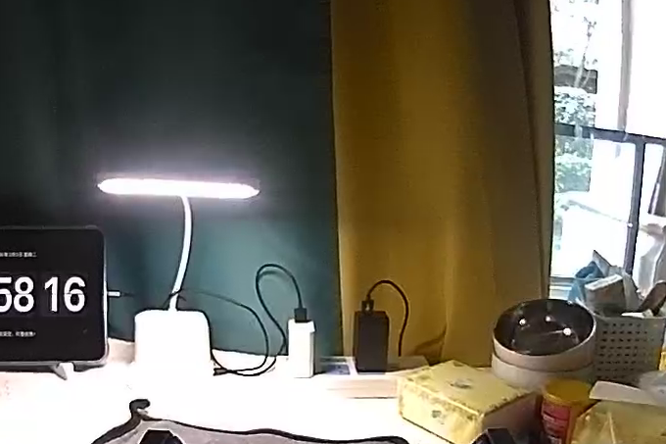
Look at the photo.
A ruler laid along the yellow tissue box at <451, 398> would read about 13.3 centimeters.
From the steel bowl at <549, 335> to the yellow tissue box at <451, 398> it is 15.4 centimeters.
